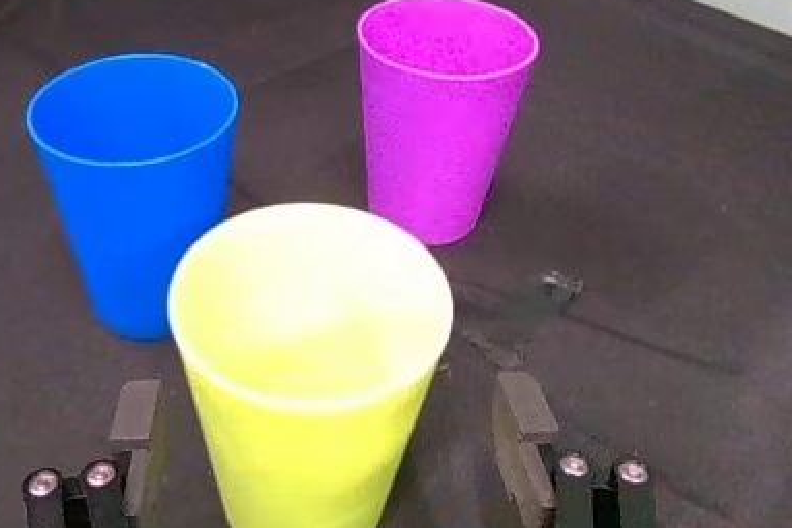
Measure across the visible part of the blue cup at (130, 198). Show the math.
True size ≈ 5.5 cm
Edges: (62, 223), (231, 162)
Apparent size = √((231 − 62)² + (223 − 162)²) = 180 px
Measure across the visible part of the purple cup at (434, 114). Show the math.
True size ≈ 5.3 cm
Edges: (363, 89), (505, 140)
Apparent size = √((505 − 363)² + (140 − 89)²) = 151 px
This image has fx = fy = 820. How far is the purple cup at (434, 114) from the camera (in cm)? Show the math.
Depth = focal length × true size ÷ apparent size = 820 × 5.3 ÷ 151 = 28.8 cm
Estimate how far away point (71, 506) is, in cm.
15.0
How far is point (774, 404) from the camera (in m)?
0.259
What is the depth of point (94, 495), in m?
0.148
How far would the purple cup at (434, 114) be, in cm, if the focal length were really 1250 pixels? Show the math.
Depth = focal length × true size ÷ apparent size = 1250 × 5.3 ÷ 151 = 43.9 cm
